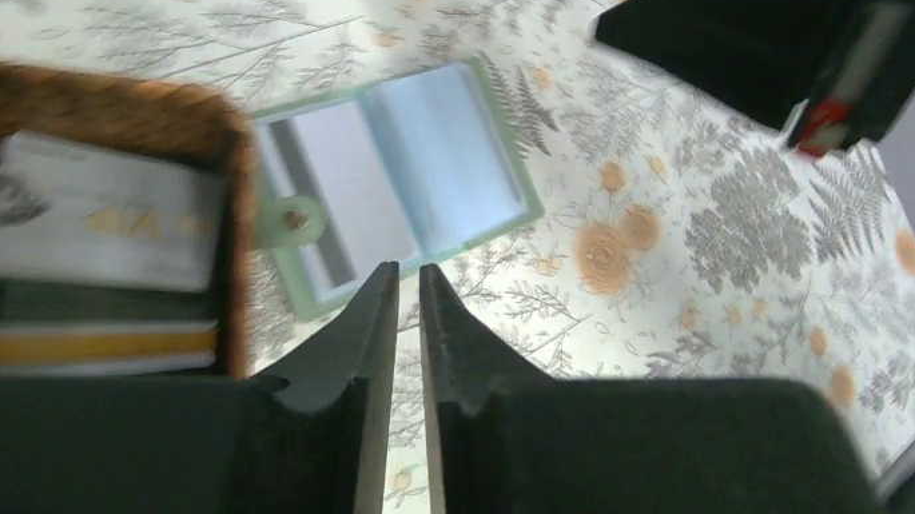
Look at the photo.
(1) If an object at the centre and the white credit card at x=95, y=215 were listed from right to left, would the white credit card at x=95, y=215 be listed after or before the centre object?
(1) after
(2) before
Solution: 1
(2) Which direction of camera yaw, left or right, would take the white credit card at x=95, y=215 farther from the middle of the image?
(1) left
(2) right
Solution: 2
